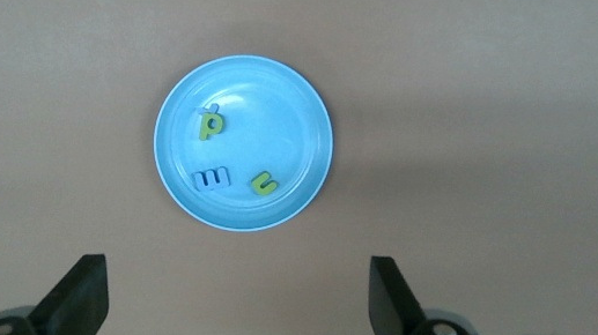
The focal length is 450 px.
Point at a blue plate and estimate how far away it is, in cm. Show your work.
Location: (243, 131)
Endpoints: (154, 143), (332, 143)
Span in pixels = 332 - 154 = 178 px
True span: about 20.0 cm
Depth = focal length * true span / span in pixels = 450 * 20.0 / 178 = 50.6 cm
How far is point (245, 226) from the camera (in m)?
0.515
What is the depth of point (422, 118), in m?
0.532
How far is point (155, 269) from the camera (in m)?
0.537
